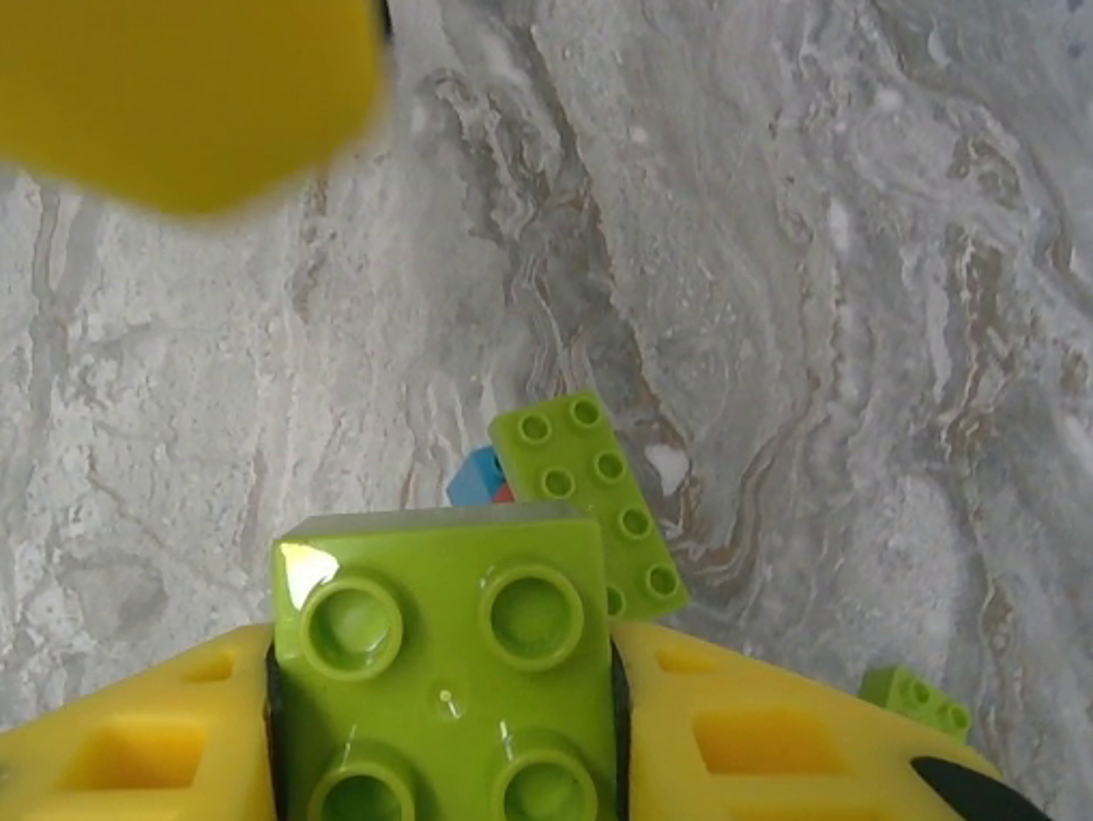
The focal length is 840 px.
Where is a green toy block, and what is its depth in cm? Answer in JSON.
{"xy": [443, 645], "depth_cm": 7.7}
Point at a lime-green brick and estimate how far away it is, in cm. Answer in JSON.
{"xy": [896, 688], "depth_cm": 30.9}
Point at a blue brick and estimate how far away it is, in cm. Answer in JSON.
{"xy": [475, 480], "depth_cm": 25.6}
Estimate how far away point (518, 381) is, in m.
0.356
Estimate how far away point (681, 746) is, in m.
0.065
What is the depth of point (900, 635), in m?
0.339
